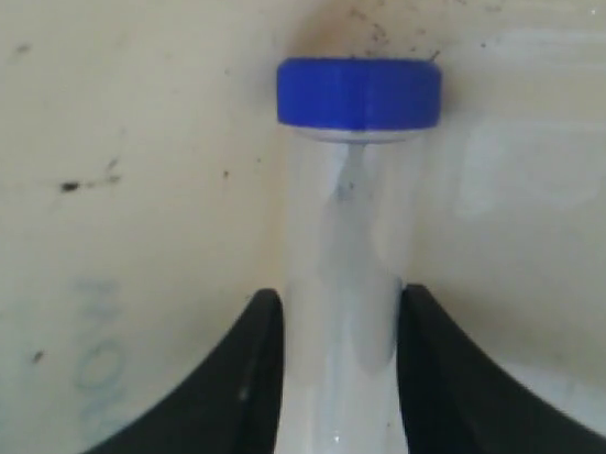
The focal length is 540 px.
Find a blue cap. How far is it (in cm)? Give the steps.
Location: (323, 93)
Edge pixels: (277, 95), (439, 95)
Size in the image = 439 - 277 = 162 px
Physical size ≈ 3.0 cm
Depth = focal length * physical size / size in the image = 540 * 3.0 / 162 = 10.0 cm
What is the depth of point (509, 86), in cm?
10.7
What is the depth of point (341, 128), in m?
0.094
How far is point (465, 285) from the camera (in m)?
0.120
